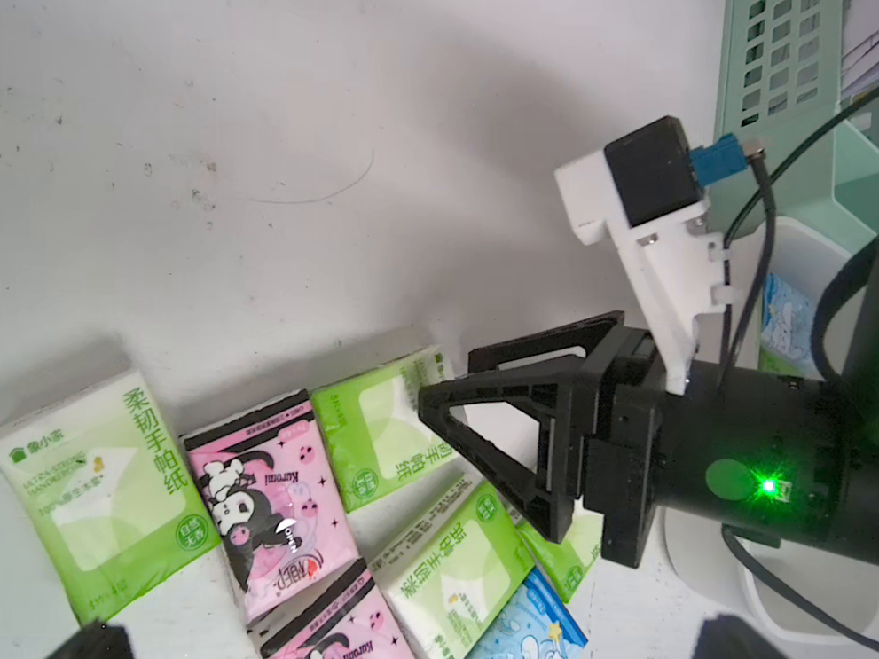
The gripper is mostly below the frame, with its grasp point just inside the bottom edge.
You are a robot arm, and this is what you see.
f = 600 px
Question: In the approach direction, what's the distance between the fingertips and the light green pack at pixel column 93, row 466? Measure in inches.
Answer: 4.2 inches

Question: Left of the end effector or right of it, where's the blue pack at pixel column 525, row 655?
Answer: right

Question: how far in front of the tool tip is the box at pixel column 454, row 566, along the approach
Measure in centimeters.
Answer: 13.8 centimeters

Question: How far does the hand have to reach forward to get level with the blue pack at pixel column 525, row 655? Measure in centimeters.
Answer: 12.9 centimeters

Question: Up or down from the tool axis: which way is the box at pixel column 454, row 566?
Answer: down

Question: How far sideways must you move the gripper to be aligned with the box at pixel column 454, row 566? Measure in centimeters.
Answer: 1.8 centimeters right

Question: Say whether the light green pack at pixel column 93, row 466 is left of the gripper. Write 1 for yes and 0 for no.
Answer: 1

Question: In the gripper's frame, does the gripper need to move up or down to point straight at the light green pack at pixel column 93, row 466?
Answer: down

